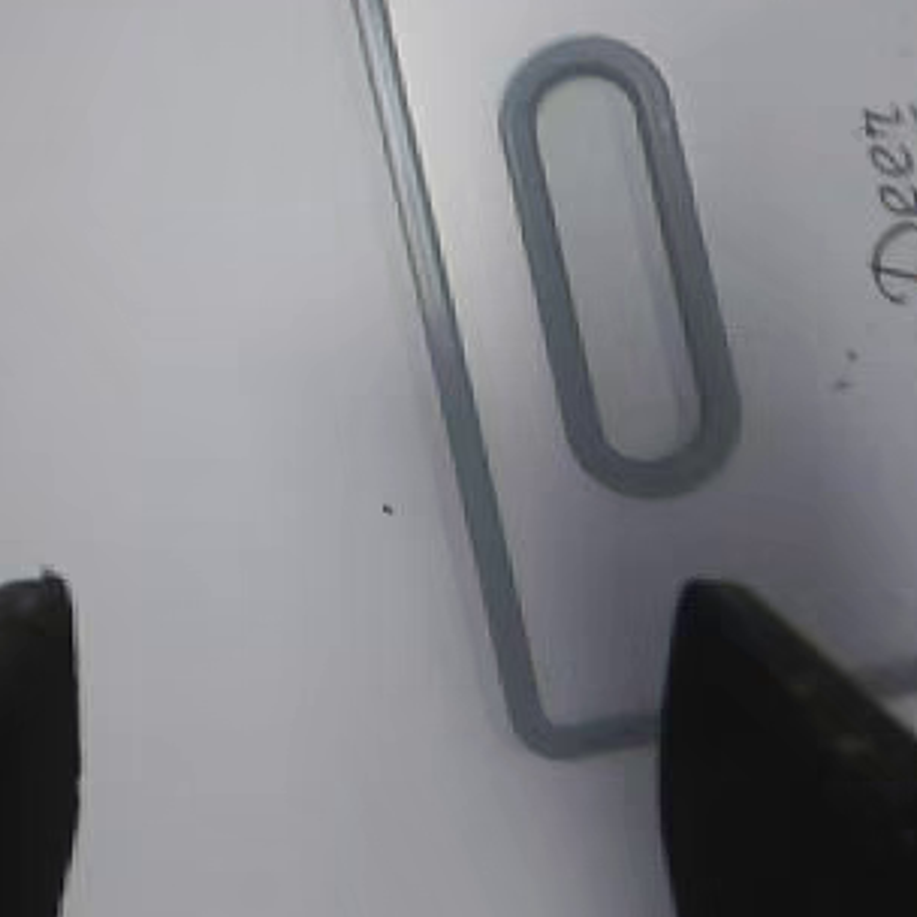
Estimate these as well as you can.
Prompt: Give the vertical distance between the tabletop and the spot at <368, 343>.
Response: about 0.0 inches

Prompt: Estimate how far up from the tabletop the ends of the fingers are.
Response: about 8.6 inches

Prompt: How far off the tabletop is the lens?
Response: about 13.2 inches

